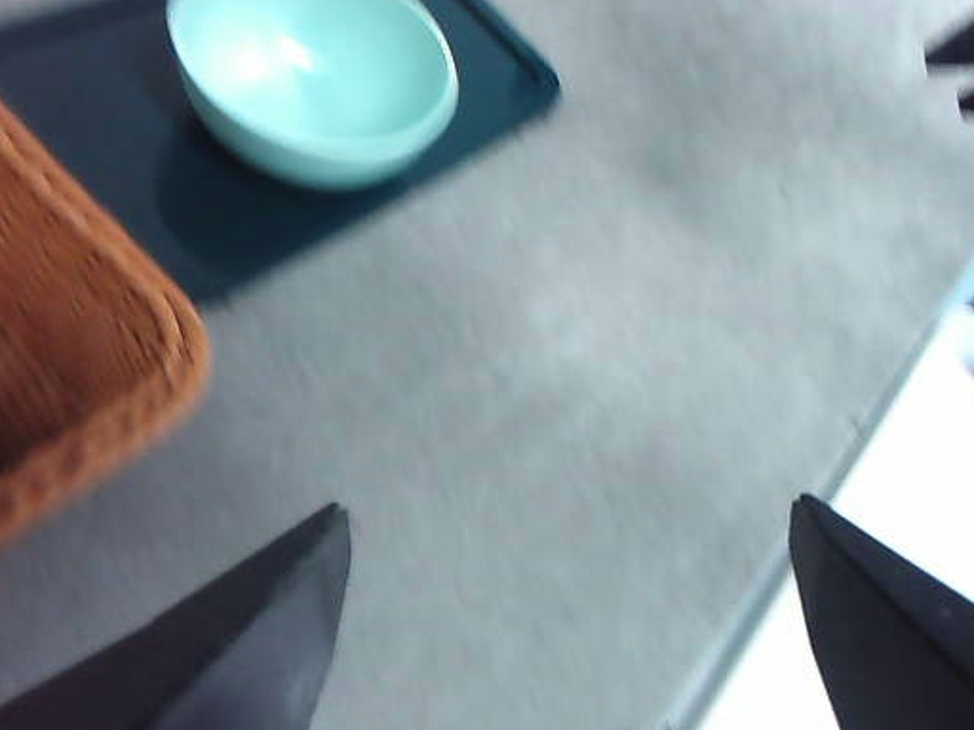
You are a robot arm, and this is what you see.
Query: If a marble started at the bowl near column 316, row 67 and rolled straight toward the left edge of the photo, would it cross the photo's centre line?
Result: no
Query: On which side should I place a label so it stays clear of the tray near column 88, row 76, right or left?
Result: right
